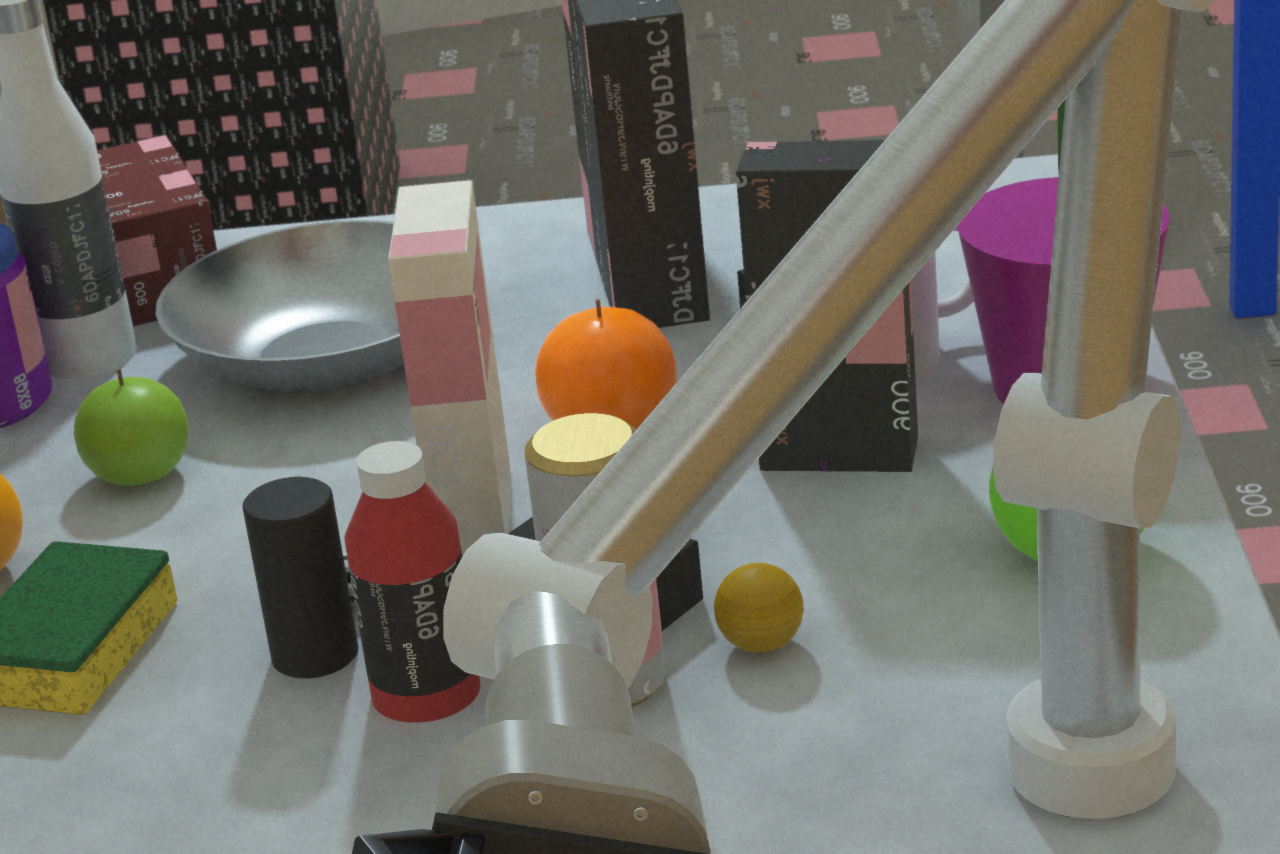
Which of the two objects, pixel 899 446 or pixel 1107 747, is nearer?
pixel 1107 747

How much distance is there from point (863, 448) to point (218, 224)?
2.461 metres

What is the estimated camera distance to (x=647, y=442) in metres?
0.998

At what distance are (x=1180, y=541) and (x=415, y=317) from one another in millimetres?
396

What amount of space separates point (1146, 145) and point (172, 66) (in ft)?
9.037

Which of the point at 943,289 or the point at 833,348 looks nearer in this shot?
the point at 833,348

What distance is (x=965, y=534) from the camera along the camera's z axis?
134.7cm

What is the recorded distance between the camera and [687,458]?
99.2 cm

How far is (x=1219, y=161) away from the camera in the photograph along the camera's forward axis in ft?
12.892

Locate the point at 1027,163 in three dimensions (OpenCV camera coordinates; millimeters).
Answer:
(255, -174, 1749)

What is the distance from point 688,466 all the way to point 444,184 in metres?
0.408

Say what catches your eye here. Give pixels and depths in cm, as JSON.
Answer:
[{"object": "bottle", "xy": [58, 207], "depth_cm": 154.6}, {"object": "cylinder", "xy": [301, 576], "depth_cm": 125.8}]

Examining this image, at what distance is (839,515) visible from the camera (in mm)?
1375

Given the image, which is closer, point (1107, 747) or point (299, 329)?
point (1107, 747)

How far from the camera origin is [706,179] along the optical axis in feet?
13.273

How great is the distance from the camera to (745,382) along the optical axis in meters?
0.994

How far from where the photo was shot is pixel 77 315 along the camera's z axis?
5.178ft

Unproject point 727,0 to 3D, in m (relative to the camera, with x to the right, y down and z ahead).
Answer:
(0.156, -0.762, 4.741)
